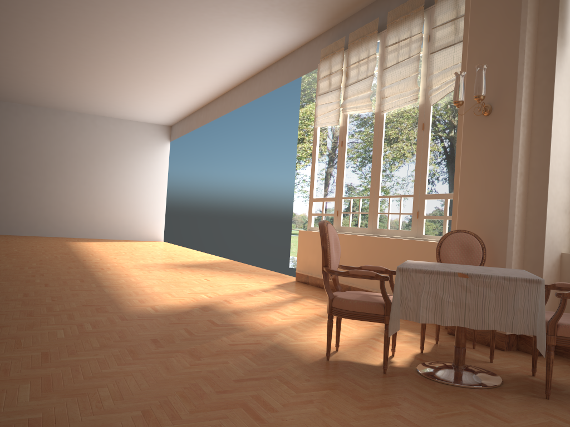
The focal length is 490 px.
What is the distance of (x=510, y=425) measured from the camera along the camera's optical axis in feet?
7.67

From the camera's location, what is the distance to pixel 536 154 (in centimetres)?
388

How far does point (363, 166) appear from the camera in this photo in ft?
21.6

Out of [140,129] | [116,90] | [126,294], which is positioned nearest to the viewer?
[126,294]

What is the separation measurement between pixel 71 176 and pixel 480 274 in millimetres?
15222

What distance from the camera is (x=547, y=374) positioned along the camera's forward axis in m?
2.76

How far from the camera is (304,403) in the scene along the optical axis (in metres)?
2.45

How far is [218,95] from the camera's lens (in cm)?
1245

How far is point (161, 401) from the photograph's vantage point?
235 cm

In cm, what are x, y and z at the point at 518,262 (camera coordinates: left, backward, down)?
(-185, -391, 34)

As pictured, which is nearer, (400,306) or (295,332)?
(400,306)

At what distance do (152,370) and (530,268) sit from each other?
2.92m

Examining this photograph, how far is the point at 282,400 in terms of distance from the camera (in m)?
2.48

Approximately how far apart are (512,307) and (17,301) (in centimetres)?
420

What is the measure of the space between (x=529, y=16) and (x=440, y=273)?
2447mm

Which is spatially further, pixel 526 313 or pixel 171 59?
pixel 171 59

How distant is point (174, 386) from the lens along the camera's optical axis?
2.57m

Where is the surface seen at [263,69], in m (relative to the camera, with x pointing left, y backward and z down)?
(0.45, -10.04, -3.06)

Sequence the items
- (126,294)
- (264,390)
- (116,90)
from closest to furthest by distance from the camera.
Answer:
1. (264,390)
2. (126,294)
3. (116,90)

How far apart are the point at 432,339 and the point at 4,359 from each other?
10.2 feet

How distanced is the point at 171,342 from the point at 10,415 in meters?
1.43

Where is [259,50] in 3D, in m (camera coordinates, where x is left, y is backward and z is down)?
(0.46, -8.98, -3.07)

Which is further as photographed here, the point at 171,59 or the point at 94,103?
the point at 94,103
